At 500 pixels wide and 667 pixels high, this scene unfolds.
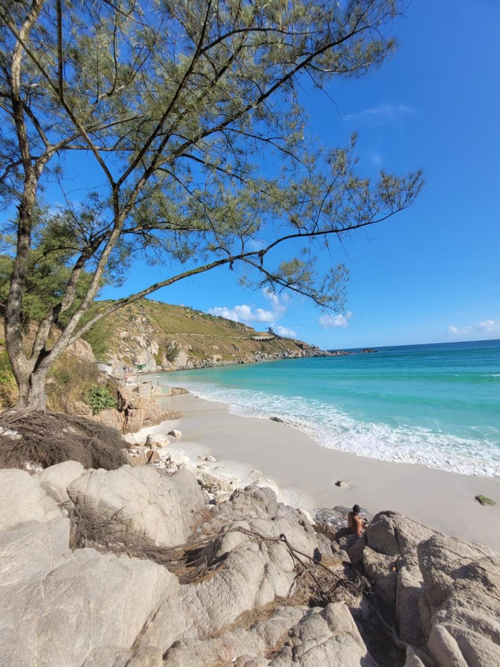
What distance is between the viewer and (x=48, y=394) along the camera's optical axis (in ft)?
18.3

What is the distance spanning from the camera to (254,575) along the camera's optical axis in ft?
6.86

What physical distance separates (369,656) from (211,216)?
460cm

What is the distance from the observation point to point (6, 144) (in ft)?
12.2

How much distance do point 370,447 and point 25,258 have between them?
862cm

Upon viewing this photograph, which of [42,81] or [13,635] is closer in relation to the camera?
[13,635]

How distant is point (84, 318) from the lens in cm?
1266

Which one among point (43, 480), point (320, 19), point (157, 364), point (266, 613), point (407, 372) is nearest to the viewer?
point (266, 613)

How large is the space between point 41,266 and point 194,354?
5428 centimetres

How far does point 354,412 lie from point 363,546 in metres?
9.79

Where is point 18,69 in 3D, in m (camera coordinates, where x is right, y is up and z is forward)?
(-2.50, 2.85, 2.97)

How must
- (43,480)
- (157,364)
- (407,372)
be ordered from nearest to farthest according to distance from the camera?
(43,480) → (407,372) → (157,364)

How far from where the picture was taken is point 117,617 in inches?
56.3

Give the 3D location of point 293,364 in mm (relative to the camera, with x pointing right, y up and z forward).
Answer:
(9376, -6532, 58438)

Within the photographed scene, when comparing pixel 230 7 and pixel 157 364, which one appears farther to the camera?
pixel 157 364

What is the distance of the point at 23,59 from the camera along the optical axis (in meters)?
3.21

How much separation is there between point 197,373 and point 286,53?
4075 centimetres

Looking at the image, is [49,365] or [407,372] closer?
[49,365]

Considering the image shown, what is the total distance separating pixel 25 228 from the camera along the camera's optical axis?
323cm

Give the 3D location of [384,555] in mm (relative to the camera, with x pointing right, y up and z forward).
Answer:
(1331, -2197, 2713)

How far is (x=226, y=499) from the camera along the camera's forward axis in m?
4.41

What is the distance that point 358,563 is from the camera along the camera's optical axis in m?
2.85

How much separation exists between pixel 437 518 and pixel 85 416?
7.32 metres
